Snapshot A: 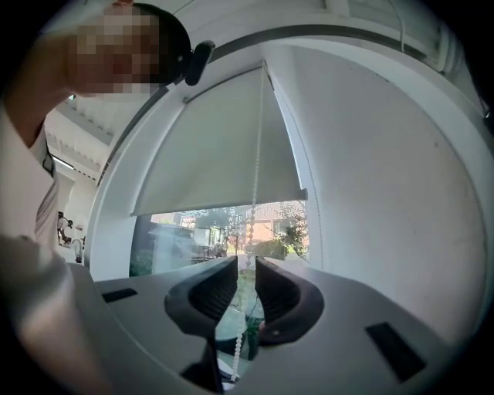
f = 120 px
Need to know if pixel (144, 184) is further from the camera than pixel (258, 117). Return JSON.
{"estimate": true}
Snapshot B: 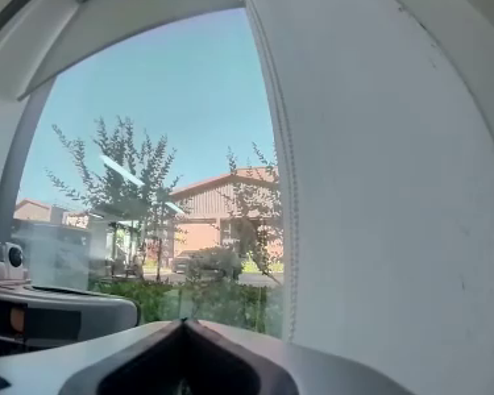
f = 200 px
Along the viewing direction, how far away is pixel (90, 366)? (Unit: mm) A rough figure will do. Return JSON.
{"estimate_mm": 29}
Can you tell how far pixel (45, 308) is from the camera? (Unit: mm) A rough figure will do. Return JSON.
{"estimate_mm": 61}
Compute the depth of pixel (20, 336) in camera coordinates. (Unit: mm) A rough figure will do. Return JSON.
{"estimate_mm": 46}
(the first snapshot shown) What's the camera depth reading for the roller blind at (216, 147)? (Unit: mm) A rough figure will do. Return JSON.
{"estimate_mm": 362}
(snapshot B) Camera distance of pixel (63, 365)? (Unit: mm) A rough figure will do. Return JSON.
{"estimate_mm": 25}
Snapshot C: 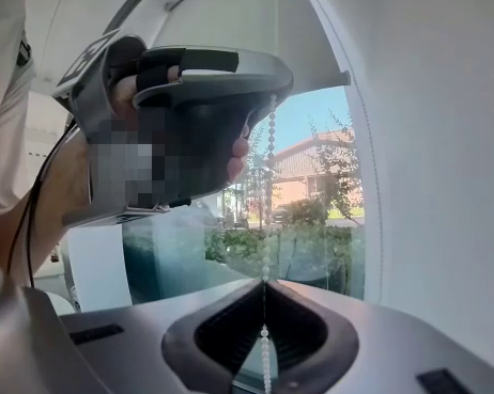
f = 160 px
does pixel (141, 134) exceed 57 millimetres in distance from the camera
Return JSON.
{"estimate": true}
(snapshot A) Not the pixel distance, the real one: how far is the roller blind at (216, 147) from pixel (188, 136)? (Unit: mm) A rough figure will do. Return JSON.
{"estimate_mm": 243}
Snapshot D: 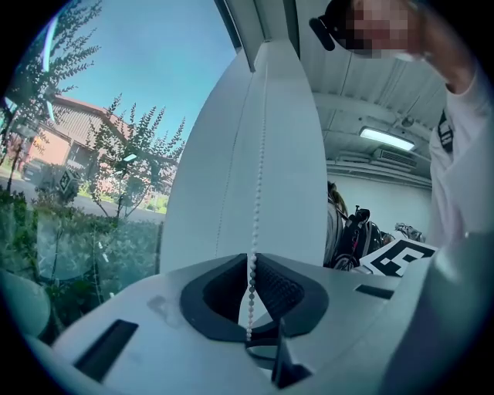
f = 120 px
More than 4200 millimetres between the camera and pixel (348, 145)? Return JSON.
{"estimate": false}
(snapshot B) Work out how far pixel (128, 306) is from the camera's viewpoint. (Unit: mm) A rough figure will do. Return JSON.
{"estimate_mm": 100}
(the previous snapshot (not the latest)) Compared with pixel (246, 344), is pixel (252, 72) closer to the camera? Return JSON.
{"estimate": false}
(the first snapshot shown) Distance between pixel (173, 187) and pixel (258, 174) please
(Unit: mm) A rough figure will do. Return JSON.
{"estimate_mm": 307}
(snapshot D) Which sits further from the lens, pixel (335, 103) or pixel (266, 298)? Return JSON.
{"estimate": "pixel (335, 103)"}
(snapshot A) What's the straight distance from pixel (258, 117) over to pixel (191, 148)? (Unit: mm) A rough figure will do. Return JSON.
{"estimate_mm": 280}
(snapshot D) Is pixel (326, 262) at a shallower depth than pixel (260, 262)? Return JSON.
{"estimate": false}
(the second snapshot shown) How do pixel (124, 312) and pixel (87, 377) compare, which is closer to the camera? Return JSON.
{"estimate": "pixel (87, 377)"}
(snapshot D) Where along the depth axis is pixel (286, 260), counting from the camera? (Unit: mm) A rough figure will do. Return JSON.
{"estimate_mm": 65}
